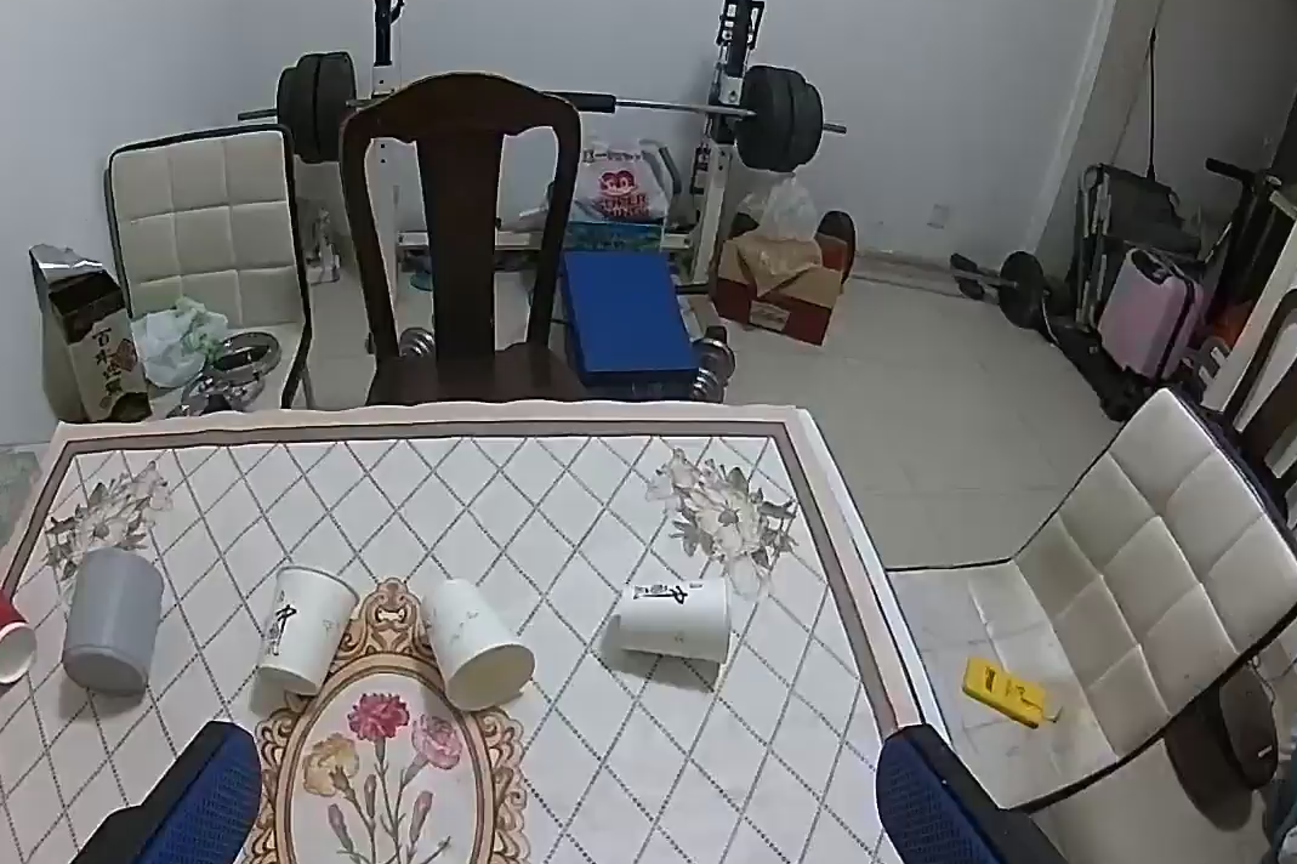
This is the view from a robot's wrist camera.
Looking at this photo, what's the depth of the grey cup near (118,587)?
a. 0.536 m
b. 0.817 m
a.
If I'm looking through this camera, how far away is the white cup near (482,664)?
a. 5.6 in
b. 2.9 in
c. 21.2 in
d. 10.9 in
c.
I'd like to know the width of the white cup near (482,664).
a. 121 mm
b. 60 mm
b.
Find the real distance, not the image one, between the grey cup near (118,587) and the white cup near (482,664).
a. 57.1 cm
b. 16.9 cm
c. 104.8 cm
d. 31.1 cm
d.
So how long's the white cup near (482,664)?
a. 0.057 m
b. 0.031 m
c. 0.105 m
c.
